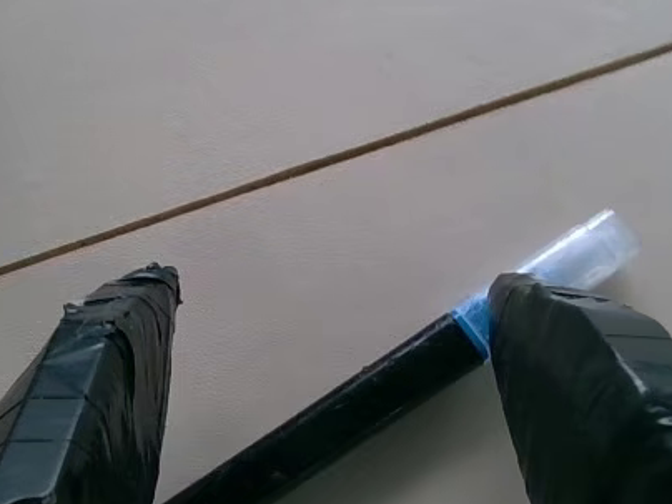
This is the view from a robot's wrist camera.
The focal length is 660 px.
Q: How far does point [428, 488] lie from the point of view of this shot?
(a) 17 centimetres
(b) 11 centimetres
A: b
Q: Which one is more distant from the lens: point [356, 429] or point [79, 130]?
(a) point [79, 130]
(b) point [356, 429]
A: a
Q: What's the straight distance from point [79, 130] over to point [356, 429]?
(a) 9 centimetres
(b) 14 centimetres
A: a
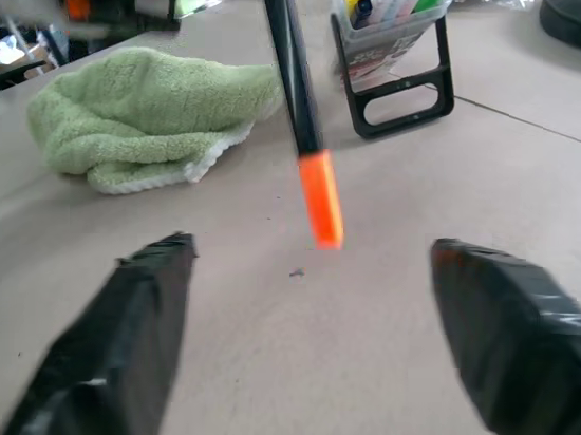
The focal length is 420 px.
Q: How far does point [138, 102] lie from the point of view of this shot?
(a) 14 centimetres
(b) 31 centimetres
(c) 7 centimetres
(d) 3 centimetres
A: b
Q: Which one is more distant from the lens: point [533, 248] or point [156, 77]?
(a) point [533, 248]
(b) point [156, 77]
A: b
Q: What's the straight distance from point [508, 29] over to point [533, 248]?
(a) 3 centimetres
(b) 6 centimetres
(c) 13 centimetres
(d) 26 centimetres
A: d
